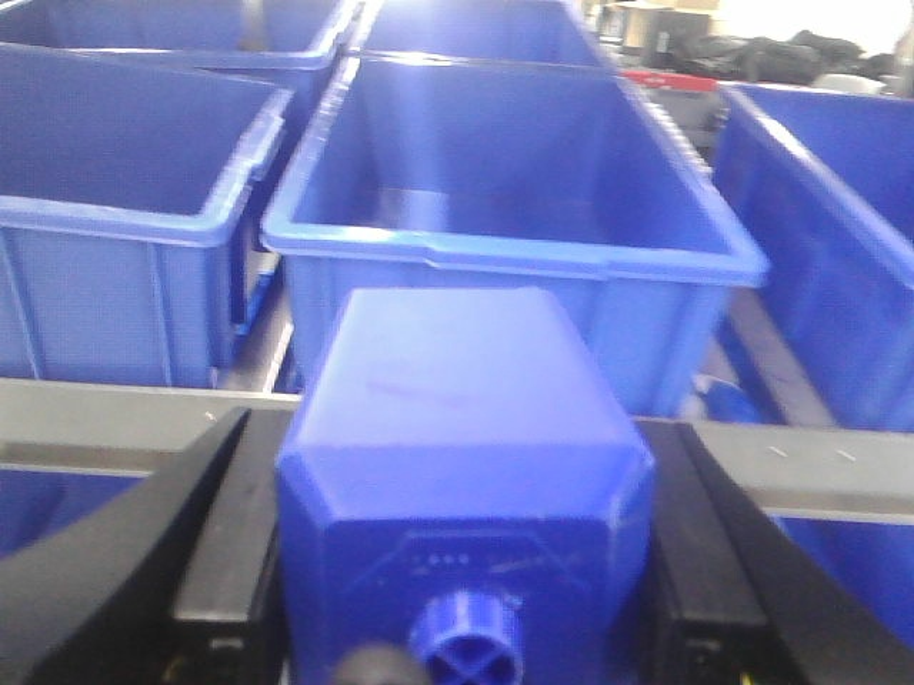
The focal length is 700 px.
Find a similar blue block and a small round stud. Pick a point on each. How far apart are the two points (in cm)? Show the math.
Similar blue block: at (459, 400), depth ≈ 9.3 cm
Small round stud: at (470, 642), depth ≈ 7.7 cm
Offset across the image ≈ 2.4 cm
Depth offset = 9.3 − 7.7 = 1.6 cm
Total distance = √(offset across the image² + depth offset²) = √(2.4² + 1.6²) = 2.9 cm
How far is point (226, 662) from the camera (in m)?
0.077
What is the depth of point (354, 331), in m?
0.109
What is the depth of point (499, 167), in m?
0.872
